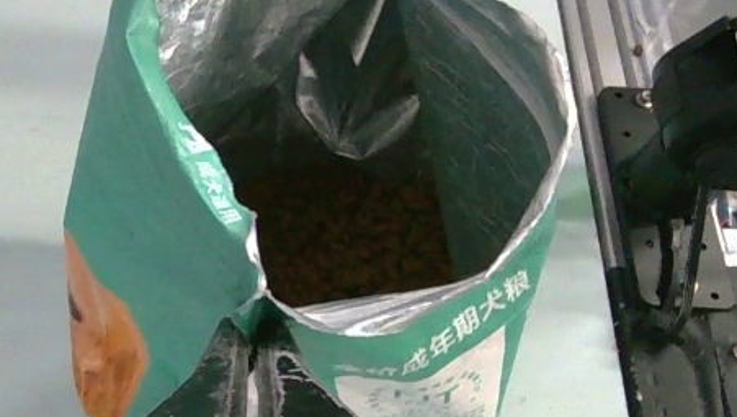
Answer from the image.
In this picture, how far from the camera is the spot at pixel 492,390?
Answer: I'd estimate 7.5 in.
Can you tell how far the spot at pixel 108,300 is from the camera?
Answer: 6.5 in, roughly.
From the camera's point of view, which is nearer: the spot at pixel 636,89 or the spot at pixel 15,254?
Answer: The spot at pixel 15,254, I think.
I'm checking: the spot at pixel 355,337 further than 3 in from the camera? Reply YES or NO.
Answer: YES.
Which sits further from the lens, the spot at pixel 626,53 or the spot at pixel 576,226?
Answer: I think the spot at pixel 626,53.
